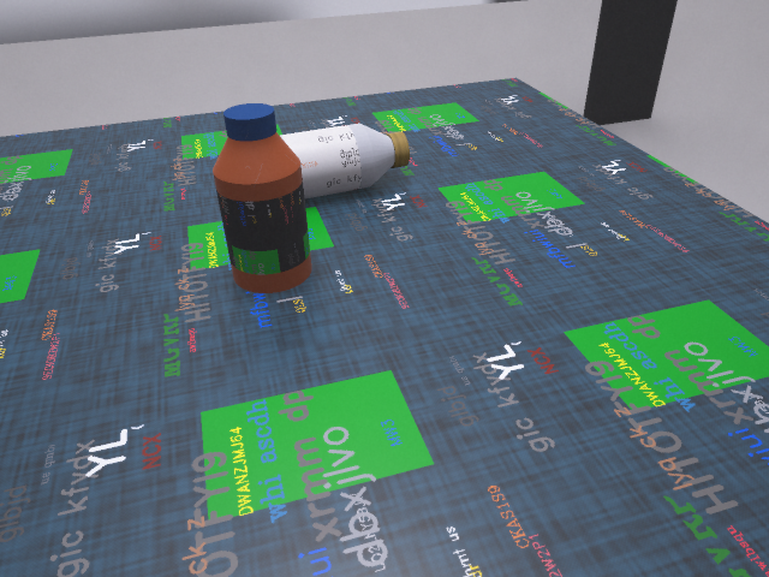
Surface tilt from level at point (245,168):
57°
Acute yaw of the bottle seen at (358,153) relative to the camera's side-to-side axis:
21°
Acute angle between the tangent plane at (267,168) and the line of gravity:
33°
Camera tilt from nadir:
55°
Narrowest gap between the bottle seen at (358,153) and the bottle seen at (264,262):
57mm
